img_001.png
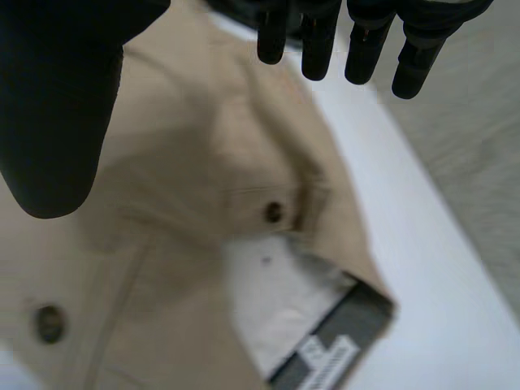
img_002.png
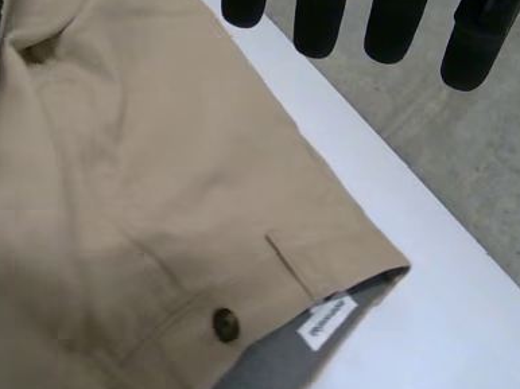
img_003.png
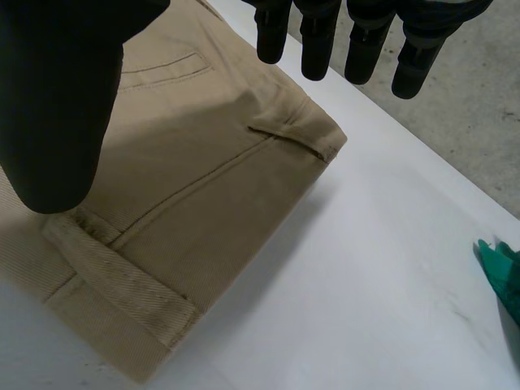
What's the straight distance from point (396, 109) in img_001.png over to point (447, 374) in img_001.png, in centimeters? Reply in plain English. The distance is about 49.5 centimeters.
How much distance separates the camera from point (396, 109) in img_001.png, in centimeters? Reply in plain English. Its depth is about 67.5 centimeters.
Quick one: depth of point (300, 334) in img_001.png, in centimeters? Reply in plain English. That's 29.2 centimeters.
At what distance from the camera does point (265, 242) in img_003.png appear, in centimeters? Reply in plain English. About 16.8 centimeters.
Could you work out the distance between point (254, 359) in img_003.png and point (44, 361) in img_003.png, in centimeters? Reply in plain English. They're about 7.3 centimeters apart.
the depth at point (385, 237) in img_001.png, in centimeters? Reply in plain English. Around 49.1 centimeters.
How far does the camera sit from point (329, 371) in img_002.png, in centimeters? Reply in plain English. Point (329, 371) in img_002.png sits about 32.4 centimeters away.
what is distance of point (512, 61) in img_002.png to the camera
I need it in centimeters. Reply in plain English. It's 59.6 centimeters away.
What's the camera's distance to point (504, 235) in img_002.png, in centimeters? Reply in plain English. Estimated at 62.0 centimeters.
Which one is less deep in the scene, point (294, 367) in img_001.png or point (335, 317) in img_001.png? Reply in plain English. Closer: point (294, 367) in img_001.png
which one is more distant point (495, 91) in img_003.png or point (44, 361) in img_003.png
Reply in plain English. Point (495, 91) in img_003.png, it's more distant.
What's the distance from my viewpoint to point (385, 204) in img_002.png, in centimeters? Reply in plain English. Close to 55.7 centimeters.
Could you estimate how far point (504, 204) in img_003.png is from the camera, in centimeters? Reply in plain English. 52.9 centimeters.
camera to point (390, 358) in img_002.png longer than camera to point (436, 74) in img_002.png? nope
